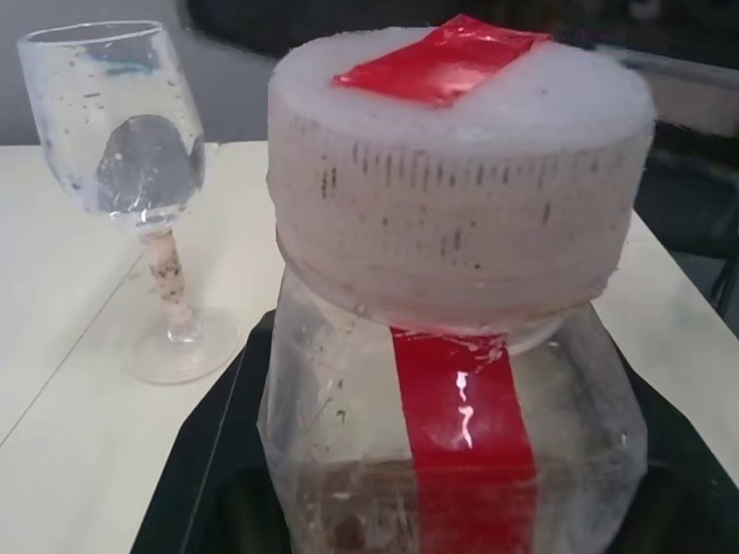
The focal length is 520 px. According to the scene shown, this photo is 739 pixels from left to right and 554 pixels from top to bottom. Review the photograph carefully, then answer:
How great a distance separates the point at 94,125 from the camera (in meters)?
0.214

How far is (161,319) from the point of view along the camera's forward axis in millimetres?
340

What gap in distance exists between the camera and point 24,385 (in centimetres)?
29.8

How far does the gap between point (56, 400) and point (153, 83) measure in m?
0.185

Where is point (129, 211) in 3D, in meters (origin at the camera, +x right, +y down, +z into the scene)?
(-0.111, -0.031, 0.242)

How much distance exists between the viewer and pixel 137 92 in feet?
0.710

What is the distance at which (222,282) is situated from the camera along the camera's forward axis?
1.216ft

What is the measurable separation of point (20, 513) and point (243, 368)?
0.234 meters

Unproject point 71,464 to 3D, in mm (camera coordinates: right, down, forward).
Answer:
(-145, 92, 254)

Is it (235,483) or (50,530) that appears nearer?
(235,483)

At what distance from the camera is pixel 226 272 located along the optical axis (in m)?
0.381

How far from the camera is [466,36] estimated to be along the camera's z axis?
0.207ft

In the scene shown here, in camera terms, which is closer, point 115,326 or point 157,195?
point 157,195

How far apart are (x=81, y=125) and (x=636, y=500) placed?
0.230 metres

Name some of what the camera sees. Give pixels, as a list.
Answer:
- wine glass (129, 131)

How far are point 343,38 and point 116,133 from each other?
18.7cm

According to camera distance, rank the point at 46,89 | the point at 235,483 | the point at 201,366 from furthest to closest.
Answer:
the point at 201,366 → the point at 46,89 → the point at 235,483

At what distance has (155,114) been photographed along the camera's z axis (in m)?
0.224
